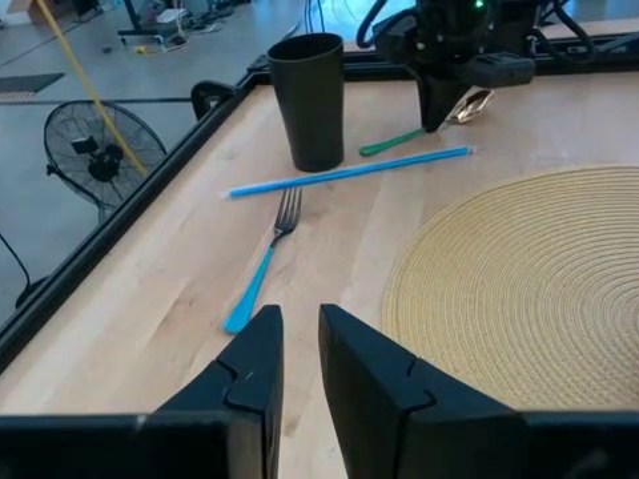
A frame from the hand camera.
How wide do my fingers need to spread to hold the black cup?
A: 2.6 in
B: 4.7 in
C: 8.3 in
A: 2.6 in
If I'm looking through this camera, how far away is the black cup?
A: 37.4 in
B: 18.4 in
C: 9.0 in
B: 18.4 in
What's the distance to the teal-handled fork from the camera position?
A: 17.3 in
B: 10.4 in
C: 28.7 in
A: 17.3 in
How long would the black cup be if I held it up to a ruler?
A: 3.0 in
B: 5.6 in
B: 5.6 in
Quick one: depth of the green handle at [369, 151]?
A: 7.3 in
B: 12.0 in
C: 32.2 in
D: 19.6 in
D: 19.6 in
